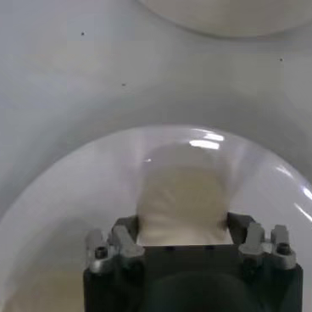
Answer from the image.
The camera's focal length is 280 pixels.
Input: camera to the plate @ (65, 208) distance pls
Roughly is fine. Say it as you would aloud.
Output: one hundred eighty-six millimetres
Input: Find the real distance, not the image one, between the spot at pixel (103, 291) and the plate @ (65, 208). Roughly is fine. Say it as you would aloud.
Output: sixty-seven millimetres
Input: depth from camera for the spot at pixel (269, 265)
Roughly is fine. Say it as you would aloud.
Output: one hundred forty-seven millimetres
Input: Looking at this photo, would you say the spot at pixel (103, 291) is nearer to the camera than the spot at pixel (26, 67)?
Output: yep
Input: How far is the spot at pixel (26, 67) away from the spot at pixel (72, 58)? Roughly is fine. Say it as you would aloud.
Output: thirty-two millimetres
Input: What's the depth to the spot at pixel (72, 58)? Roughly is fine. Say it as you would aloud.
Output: two hundred three millimetres
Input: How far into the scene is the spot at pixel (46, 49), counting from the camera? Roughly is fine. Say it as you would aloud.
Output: two hundred four millimetres
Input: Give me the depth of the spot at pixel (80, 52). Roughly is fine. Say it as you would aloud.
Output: two hundred three millimetres
